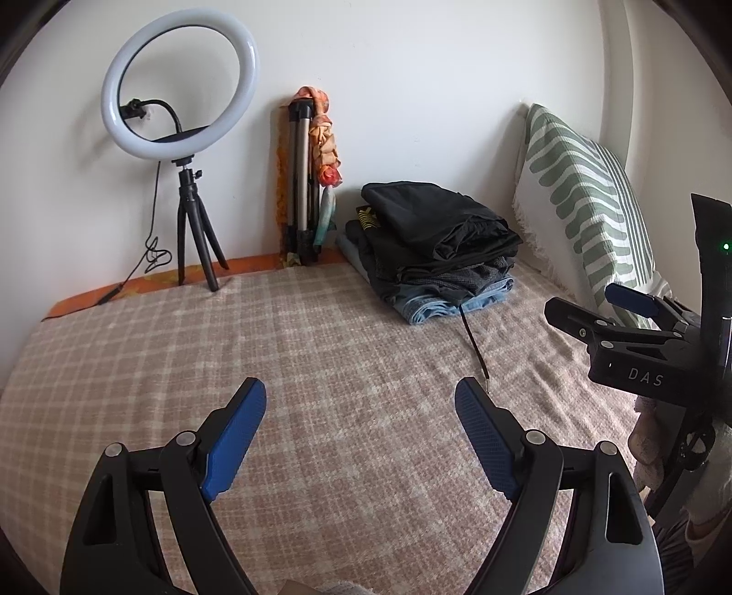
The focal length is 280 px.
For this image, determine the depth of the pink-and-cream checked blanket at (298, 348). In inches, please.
13.1 in

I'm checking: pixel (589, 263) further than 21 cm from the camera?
Yes

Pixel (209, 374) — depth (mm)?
282 mm

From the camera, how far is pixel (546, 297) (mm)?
480 mm

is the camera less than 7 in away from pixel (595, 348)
Yes

